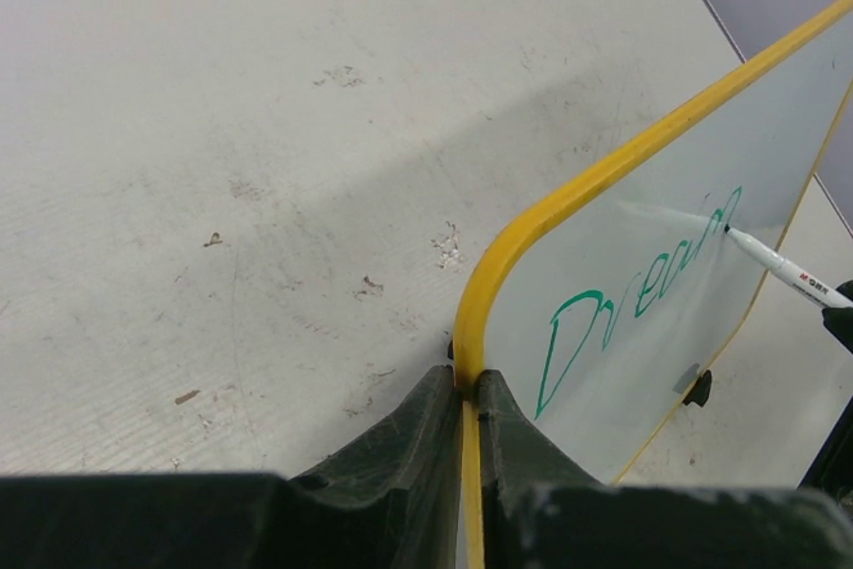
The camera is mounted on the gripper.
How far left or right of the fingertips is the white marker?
Right by 14.8 cm
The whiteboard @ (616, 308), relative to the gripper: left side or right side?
Right
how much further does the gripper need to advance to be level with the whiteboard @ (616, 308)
About 5.0 cm
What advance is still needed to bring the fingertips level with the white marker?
About 10.7 cm
